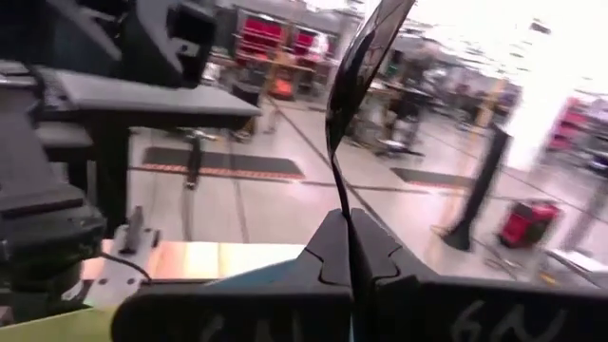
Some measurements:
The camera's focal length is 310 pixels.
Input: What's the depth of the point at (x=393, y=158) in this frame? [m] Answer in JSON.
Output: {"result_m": 4.05}
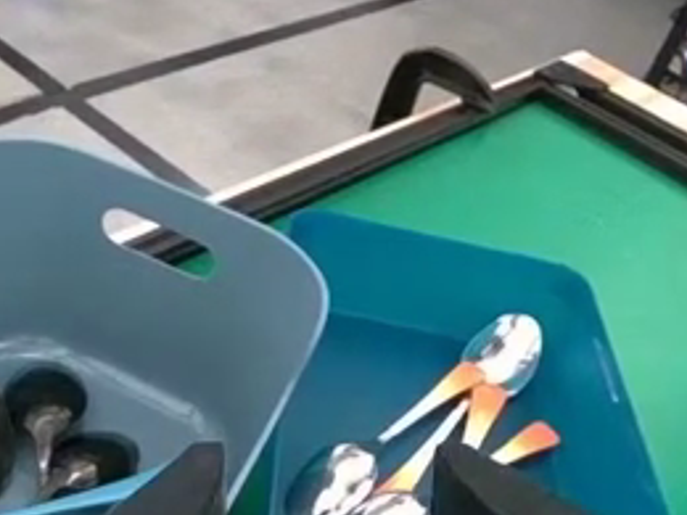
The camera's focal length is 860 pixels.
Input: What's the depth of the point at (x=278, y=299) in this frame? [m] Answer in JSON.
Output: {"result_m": 0.37}
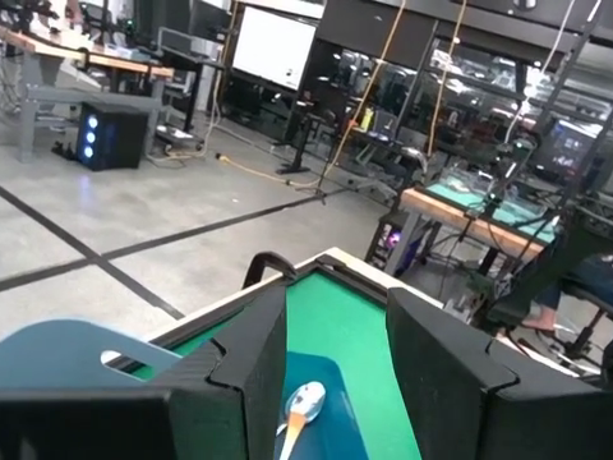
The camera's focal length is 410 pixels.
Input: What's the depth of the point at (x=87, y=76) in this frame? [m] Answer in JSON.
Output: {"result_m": 3.07}
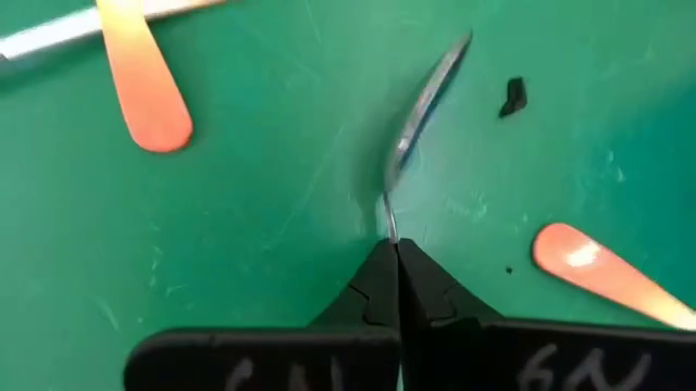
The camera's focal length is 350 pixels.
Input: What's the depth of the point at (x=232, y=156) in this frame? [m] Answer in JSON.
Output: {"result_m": 0.11}
